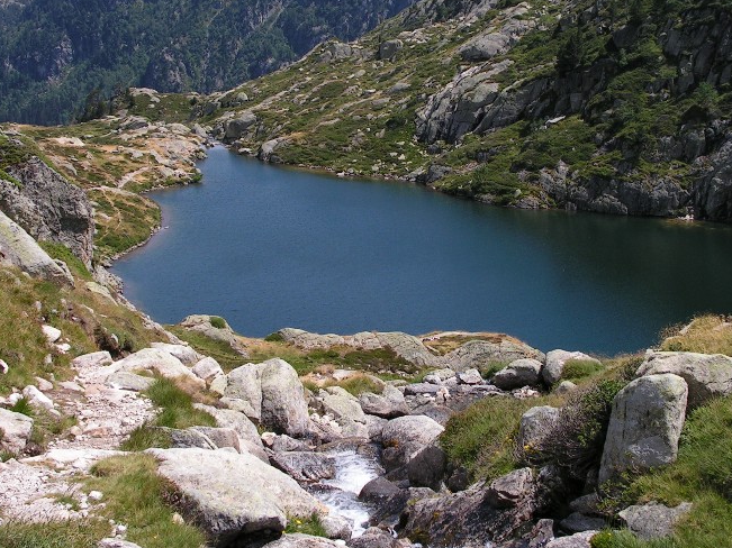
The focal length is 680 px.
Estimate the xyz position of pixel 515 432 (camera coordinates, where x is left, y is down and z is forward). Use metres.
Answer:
(-4.45, 4.73, 20.38)

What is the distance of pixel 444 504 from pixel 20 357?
1176cm

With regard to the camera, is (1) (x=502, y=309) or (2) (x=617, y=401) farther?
(1) (x=502, y=309)

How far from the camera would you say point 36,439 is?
14.4 metres

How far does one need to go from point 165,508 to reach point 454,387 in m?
29.9

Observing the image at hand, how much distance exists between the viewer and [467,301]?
7792cm

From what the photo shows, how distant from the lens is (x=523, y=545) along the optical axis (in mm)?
15760

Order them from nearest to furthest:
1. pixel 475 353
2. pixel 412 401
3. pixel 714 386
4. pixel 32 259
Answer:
pixel 714 386, pixel 32 259, pixel 412 401, pixel 475 353

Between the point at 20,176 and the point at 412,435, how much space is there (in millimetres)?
31883

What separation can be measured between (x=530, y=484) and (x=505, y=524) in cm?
127

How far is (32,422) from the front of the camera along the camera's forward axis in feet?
48.5

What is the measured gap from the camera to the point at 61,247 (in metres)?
40.0

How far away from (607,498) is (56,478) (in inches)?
452

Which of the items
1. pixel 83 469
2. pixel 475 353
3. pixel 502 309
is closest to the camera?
pixel 83 469

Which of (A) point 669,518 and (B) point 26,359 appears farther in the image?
(B) point 26,359

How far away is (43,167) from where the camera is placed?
45437 mm

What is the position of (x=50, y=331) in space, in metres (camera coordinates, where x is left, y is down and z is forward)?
(9.52, 1.75, 20.88)

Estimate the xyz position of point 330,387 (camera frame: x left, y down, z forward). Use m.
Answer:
(1.85, 5.91, 35.62)

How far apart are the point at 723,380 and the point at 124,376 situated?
16030 millimetres

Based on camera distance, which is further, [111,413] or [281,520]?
[111,413]

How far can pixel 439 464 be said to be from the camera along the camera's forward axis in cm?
2273

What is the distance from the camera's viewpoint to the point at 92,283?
121 ft

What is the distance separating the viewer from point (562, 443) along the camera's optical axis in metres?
17.4
